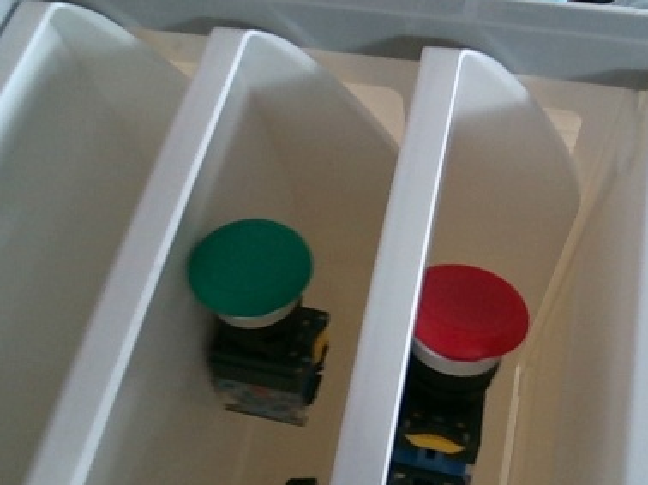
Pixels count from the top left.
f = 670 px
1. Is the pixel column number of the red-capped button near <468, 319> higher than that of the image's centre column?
yes
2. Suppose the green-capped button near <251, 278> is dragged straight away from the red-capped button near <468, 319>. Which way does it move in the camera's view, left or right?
left
